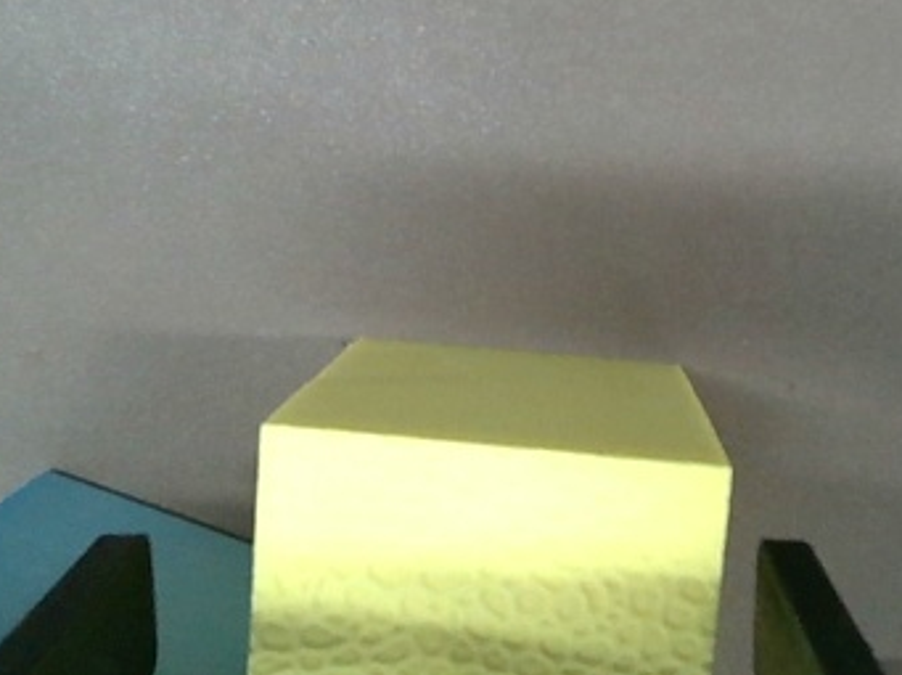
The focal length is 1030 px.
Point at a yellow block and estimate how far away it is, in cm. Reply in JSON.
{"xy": [490, 549], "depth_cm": 12.9}
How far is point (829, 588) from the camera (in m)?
0.133
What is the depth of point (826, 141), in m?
0.186
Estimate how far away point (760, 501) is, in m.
0.191
